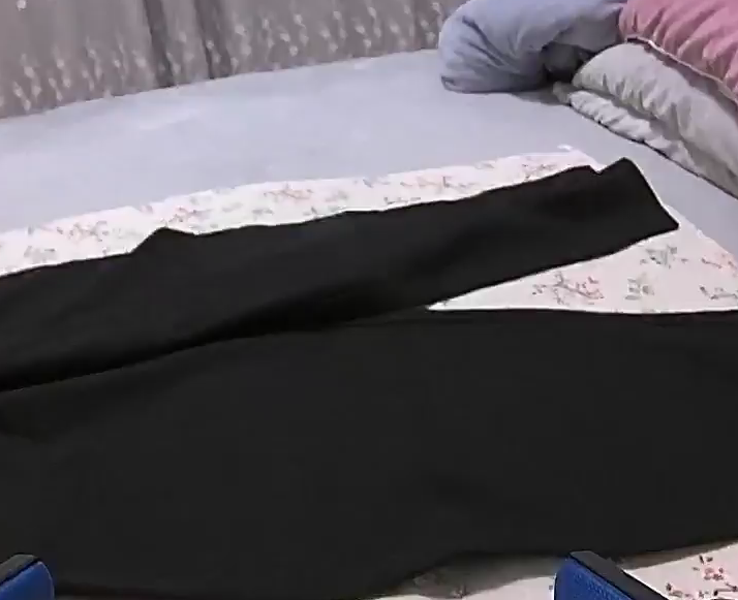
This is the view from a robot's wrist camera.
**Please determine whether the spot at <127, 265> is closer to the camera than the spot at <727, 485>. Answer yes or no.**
No

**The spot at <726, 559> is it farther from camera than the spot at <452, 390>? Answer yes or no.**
No

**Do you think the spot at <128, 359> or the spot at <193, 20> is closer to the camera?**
The spot at <128, 359>

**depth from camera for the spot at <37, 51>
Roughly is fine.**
220 cm

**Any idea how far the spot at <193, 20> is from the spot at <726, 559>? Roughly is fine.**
235 cm

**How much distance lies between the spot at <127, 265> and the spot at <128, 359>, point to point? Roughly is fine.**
19 cm

